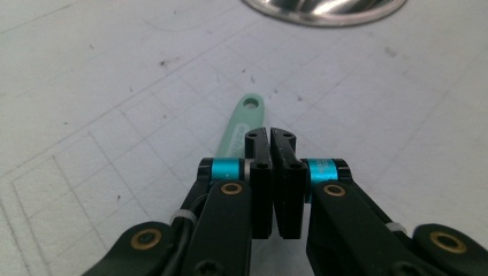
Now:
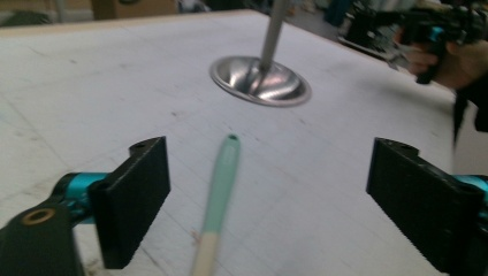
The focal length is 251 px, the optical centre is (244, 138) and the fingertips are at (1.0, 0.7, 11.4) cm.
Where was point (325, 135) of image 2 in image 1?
[436, 75]
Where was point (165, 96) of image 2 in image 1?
[154, 32]
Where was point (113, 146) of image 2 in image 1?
[63, 133]
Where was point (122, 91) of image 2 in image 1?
[93, 33]
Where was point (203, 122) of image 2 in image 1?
[207, 73]
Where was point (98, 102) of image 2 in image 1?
[56, 58]
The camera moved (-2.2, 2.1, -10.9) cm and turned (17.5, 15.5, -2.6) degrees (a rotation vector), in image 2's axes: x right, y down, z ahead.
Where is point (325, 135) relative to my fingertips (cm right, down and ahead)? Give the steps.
Match in image 1: (436, 75)
Lens distortion: small
Corrected for the turn = (436, 75) rotated by (-17.5, -15.5, 2.6) degrees = (343, 163)
Parallax in y = 163 - 135 = 28 px
Pixels from centre = 163 - 138 = 25 px
Depth = (focal length * move down - pixels from centre * move ahead) / parallax = (251 * 2.1 - 25 * (-10.9)) / 28 = (527.1 - (-272.5)) / 28 = 799.6 / 28 = 28.6 cm
Right of the camera = (x - centre x) * depth / focal length = (325 - 244) * 28.6 / 251 = 9.2 cm
Down from the camera = (y - centre y) * depth / focal length = (135 - 138) * 28.6 / 251 = -0.3 cm
Offset = (right, down, depth) - fingertips = (9.2, -0.3, 28.6) - (1.0, 0.7, 11.4) = (8.2, -1.0, 17.2) cm
Would the fingertips close on that exact spot? no
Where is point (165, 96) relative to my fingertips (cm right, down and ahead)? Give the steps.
Match in image 1: (154, 32)
Lens distortion: small
Corrected for the turn = (154, 32) rotated by (-17.5, -15.5, 2.6) degrees = (83, 101)
Parallax in x = 83 - 165 = -82 px
Pixels from centre = 83 - 244 = -161 px
Depth = (focal length * move right - pixels from centre * move ahead) / parallax = (251 * (-2.2) - (-161) * (-10.9)) / (-82) = (-552.2 - 1754.9) / (-82) = -2307.1 / (-82) = 28.1 cm
Right of the camera = (x - centre x) * depth / focal length = (165 - 244) * 28.1 / 251 = -8.8 cm
Down from the camera = (y - centre y) * depth / focal length = (96 - 138) * 28.1 / 251 = -4.7 cm
Offset = (right, down, depth) - fingertips = (-8.8, -4.7, 28.1) - (1.0, 0.7, 11.4) = (-9.8, -5.4, 16.7) cm
Would the fingertips close on that exact spot? no
